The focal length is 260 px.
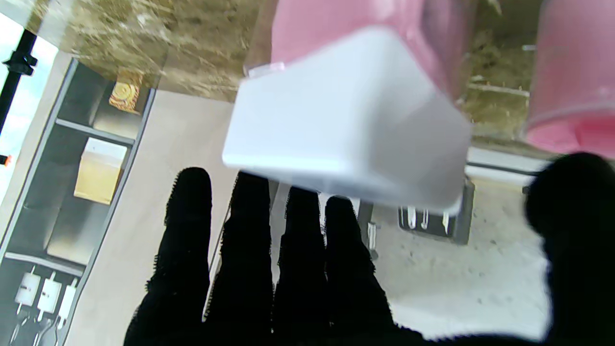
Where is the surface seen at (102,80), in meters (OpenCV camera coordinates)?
(-0.368, -0.170, 0.488)

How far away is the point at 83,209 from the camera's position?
492 millimetres

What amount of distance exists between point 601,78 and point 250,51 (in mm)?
257

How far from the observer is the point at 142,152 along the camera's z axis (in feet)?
1.677

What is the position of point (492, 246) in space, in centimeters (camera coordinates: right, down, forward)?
(27.2, 10.5, 36.5)

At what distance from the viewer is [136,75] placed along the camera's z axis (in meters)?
0.417

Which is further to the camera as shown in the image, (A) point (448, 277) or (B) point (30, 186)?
(B) point (30, 186)

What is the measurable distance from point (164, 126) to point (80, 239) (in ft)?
0.843

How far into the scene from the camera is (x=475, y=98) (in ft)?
0.859

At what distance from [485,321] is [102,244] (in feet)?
2.020

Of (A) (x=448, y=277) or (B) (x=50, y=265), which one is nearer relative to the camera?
(A) (x=448, y=277)

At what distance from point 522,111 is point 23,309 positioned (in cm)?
79.3

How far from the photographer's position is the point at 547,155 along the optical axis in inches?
14.19

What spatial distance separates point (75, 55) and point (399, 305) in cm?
59.9

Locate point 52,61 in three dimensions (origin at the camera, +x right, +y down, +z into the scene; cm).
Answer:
(-45.0, -20.2, 47.1)

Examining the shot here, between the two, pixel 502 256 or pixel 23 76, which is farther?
pixel 23 76

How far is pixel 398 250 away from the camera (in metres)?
0.379

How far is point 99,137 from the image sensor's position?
49.3cm

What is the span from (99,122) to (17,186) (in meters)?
0.173

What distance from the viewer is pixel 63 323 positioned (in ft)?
1.440

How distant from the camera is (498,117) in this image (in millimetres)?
290
